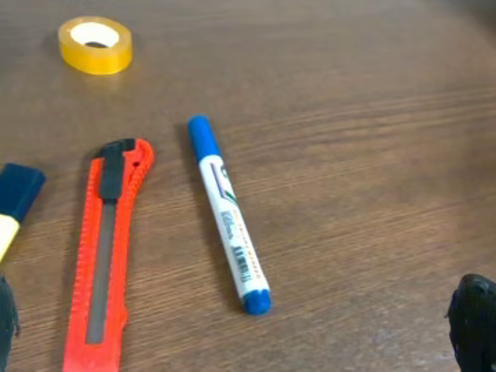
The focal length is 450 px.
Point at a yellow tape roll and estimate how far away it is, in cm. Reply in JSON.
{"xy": [94, 36], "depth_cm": 36.4}
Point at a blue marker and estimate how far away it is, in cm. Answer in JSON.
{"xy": [254, 290], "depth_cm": 22.6}
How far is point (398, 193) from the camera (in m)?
0.30
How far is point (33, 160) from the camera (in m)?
0.28
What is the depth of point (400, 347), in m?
0.23
